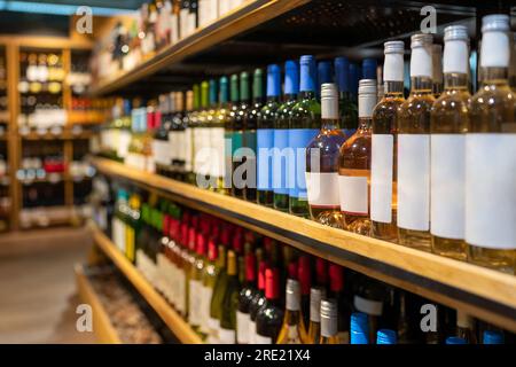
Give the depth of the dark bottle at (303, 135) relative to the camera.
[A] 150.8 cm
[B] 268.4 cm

[A] 150.8 cm

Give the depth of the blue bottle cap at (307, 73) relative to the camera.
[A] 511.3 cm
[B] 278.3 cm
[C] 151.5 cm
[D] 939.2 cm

[C] 151.5 cm

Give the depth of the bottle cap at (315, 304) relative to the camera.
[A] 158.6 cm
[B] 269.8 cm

[A] 158.6 cm

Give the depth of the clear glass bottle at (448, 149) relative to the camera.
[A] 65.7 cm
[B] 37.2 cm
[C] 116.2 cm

[C] 116.2 cm

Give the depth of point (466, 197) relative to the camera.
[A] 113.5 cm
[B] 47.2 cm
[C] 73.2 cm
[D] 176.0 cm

[A] 113.5 cm

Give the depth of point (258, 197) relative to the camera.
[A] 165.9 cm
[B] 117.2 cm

[A] 165.9 cm

